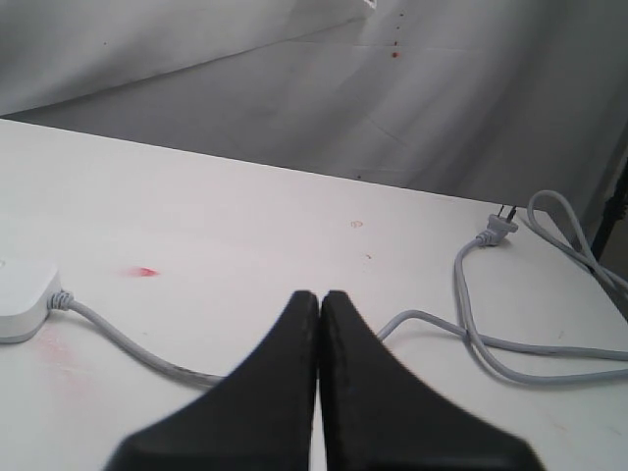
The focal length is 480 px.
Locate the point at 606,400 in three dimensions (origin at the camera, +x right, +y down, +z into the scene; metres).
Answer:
(0.237, 0.151, 0.394)

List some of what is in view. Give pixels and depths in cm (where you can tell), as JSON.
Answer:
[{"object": "cord", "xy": [146, 353]}, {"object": "power strip", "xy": [20, 299], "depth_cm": 34.3}]

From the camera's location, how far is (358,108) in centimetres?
96.6

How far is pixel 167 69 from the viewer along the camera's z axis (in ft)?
3.018

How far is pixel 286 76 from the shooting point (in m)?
0.931

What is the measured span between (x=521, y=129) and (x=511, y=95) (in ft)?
0.252

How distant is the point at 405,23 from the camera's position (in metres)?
0.899

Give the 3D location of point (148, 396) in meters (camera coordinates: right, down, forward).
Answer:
(-0.110, 0.122, 0.326)

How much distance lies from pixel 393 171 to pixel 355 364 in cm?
97.5

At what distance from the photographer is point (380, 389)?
0.073 metres

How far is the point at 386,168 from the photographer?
3.379 feet

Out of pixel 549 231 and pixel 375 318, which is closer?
pixel 375 318

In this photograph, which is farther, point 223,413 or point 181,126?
point 181,126

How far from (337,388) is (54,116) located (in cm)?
105.1

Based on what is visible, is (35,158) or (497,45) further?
(497,45)

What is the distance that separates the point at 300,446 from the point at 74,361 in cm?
34.1

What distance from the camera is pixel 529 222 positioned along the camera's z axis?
675 millimetres

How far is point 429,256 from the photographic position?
556 millimetres
